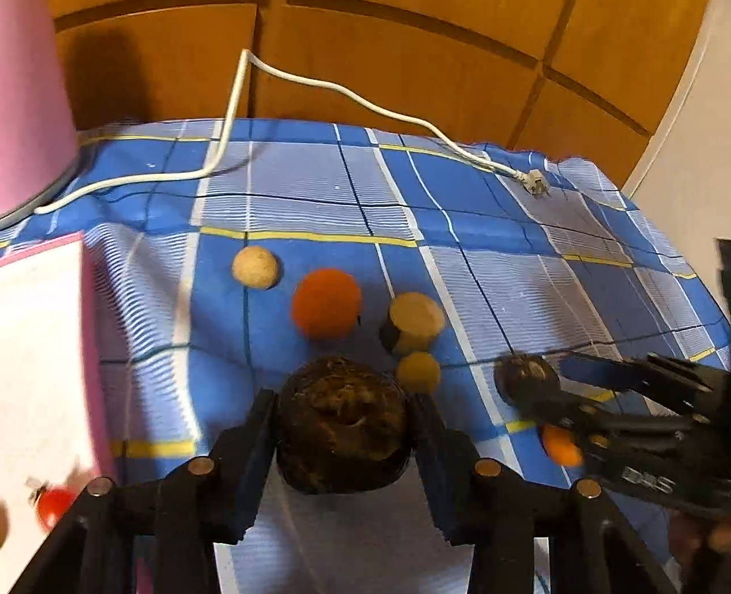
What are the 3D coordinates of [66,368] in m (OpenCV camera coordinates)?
(-0.156, 0.037, 0.132)

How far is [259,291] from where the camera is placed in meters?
0.20

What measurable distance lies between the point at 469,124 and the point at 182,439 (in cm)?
50.4

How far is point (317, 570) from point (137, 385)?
0.12 meters

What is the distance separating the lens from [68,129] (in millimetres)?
203

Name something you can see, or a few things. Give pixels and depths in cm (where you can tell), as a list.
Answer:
- tan ball (255,268): 19.3 cm
- cherry tomato (53,503)
- rough dark brown fruit (344,432): 9.9 cm
- blue checked cloth (323,189): 29.4 cm
- small yellow ball (417,371): 17.8 cm

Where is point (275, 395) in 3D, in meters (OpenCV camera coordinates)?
(-0.031, 0.034, 0.117)

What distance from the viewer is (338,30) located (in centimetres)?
31.8

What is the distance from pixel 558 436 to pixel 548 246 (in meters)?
0.23

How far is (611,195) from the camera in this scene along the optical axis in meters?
0.53

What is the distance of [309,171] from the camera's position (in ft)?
1.00

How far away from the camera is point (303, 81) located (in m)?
0.30

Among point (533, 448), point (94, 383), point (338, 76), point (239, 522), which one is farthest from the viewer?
point (338, 76)

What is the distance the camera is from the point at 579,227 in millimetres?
395

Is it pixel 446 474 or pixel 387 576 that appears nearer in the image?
pixel 446 474

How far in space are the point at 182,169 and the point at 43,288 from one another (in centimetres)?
16.1

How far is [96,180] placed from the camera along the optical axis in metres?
0.23

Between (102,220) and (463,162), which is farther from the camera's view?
(463,162)
